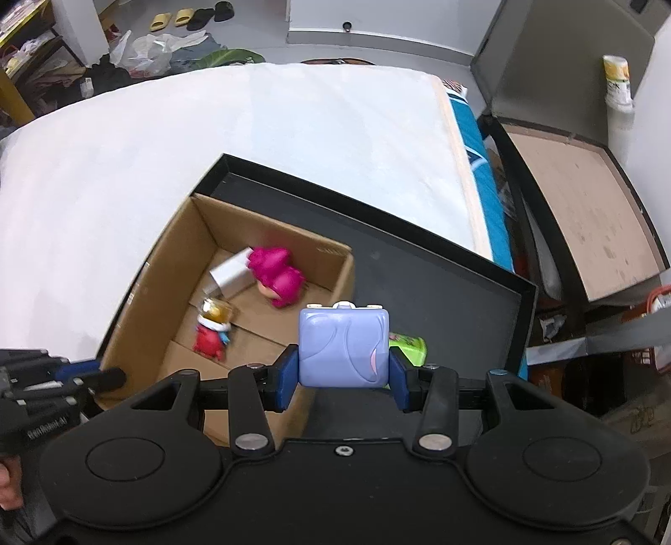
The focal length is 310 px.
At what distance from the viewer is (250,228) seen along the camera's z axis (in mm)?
266

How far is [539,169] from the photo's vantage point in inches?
18.53

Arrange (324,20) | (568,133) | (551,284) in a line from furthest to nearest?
(324,20) > (568,133) > (551,284)

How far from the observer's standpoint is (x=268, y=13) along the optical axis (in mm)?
1276

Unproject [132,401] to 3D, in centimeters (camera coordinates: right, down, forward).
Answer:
(-5.7, 3.4, 6.5)

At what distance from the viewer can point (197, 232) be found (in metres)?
0.279

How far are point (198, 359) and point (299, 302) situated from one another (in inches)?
4.78

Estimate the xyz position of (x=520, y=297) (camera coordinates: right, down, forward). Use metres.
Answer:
(0.223, 0.025, 0.351)

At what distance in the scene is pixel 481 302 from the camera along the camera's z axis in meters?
0.347

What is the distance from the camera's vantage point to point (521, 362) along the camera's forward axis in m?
0.296

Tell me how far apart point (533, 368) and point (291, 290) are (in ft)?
2.132

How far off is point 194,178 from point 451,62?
154.5 cm

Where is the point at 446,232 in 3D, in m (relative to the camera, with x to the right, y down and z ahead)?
(0.128, -0.057, 0.375)

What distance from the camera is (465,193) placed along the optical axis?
0.394 metres

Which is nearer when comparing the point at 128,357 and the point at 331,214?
the point at 128,357

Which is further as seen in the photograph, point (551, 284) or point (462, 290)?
point (551, 284)

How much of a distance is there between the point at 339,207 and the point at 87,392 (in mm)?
321

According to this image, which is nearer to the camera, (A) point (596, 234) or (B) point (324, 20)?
(A) point (596, 234)

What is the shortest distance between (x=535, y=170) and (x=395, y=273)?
36.5 cm

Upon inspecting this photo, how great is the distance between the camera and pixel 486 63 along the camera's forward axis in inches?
45.21

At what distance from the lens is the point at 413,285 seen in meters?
0.346

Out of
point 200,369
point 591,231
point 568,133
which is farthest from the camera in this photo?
point 568,133

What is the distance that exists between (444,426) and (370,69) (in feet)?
1.907
